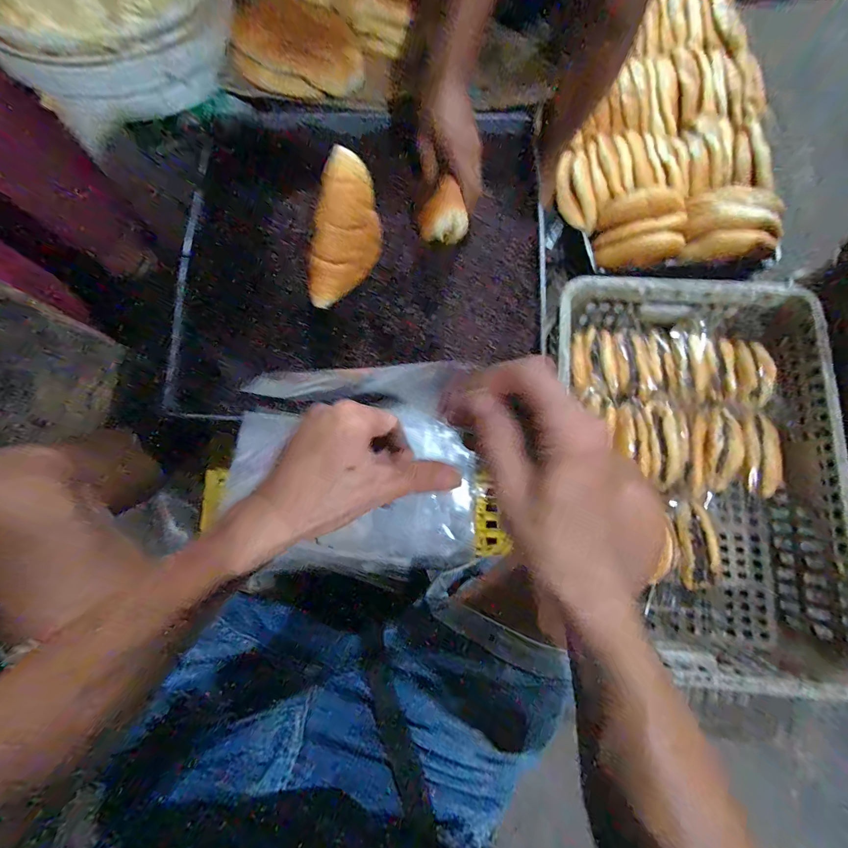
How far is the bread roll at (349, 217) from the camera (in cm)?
43.6
